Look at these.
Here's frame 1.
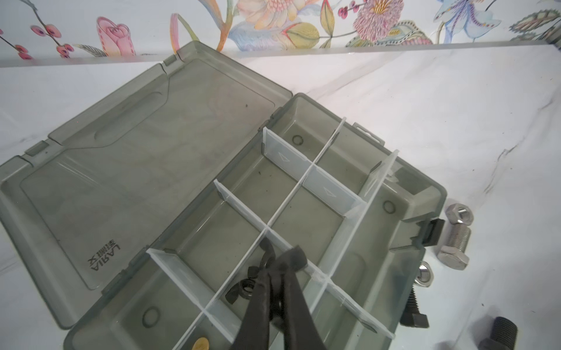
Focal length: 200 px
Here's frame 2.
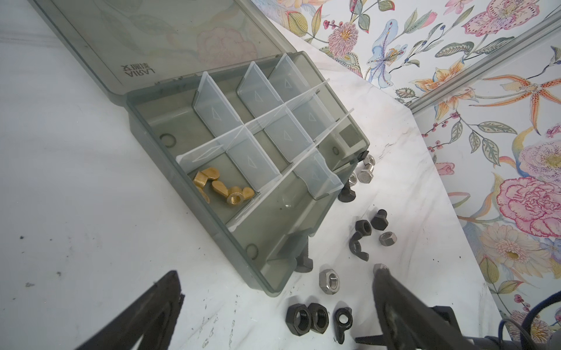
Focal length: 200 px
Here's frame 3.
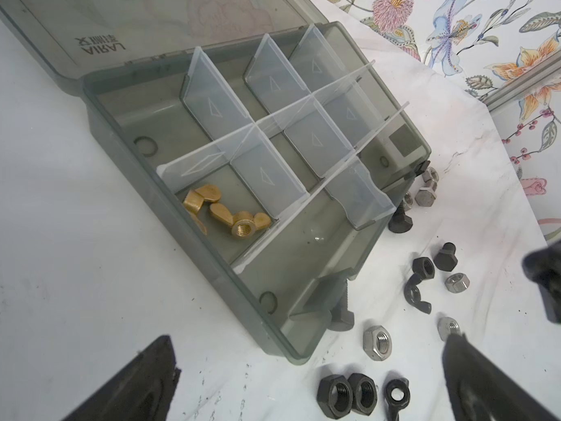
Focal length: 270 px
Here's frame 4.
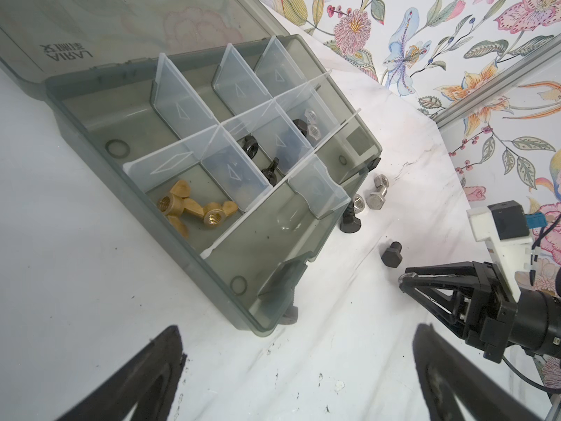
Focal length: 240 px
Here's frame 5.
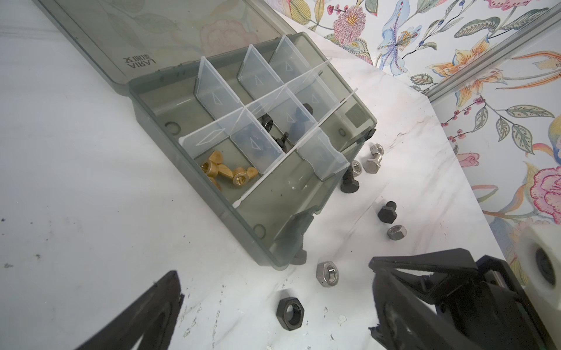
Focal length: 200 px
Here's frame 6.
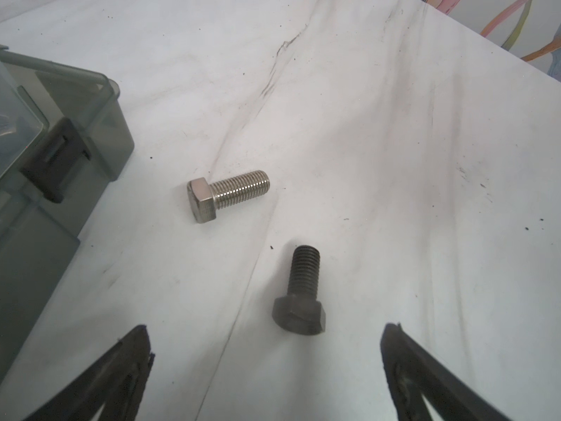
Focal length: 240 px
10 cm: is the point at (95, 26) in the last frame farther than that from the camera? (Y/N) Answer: Y
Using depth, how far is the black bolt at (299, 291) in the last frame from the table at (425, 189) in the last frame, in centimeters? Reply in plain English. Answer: About 13.7 cm.
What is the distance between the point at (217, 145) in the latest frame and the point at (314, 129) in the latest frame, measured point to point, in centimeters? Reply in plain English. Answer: Looks like 8.3 cm.
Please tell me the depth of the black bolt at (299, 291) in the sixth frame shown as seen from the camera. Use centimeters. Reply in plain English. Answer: Roughly 12.0 cm from the viewpoint.
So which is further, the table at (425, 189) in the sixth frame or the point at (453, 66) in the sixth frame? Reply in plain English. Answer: It would be the point at (453, 66) in the sixth frame.
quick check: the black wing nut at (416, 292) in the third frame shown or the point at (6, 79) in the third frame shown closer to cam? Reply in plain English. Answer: It's the point at (6, 79) in the third frame shown.
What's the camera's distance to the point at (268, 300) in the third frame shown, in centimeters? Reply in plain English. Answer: Maybe 21.6 cm.
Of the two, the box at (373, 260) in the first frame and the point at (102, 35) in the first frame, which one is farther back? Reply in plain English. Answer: The point at (102, 35) in the first frame lies farther out.
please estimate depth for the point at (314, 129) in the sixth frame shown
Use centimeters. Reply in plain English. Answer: It's 20.1 cm away.
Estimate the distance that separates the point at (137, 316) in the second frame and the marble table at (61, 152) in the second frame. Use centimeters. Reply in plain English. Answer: roughly 16.7 cm
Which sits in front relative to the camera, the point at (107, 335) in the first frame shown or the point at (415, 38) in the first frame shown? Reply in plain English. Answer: the point at (107, 335) in the first frame shown
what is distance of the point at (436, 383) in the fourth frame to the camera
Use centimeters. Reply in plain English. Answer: That's 7.9 cm.
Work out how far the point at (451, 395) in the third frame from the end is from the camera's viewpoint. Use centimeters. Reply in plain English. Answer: Maybe 7.4 cm.
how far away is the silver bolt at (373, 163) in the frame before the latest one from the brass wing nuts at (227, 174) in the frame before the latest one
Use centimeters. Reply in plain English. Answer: Best guess: 25.9 cm.
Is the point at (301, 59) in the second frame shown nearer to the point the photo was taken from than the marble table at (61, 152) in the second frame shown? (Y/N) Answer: N
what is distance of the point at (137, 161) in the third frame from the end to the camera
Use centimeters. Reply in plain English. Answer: It's about 14.7 cm away.
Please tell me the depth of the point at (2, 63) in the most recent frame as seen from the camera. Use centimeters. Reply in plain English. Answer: Roughly 11.6 cm.
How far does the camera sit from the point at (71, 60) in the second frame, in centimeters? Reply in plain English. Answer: The point at (71, 60) in the second frame sits about 18.7 cm away.
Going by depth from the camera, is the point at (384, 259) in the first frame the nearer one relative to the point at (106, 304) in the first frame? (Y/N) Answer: N
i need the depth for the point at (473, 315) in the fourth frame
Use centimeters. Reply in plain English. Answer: 24.1 cm, roughly.
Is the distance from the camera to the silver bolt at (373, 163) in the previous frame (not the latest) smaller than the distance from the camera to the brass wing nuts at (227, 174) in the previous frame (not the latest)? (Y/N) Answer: N
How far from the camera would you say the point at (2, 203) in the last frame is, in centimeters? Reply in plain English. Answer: Approximately 8.0 cm.
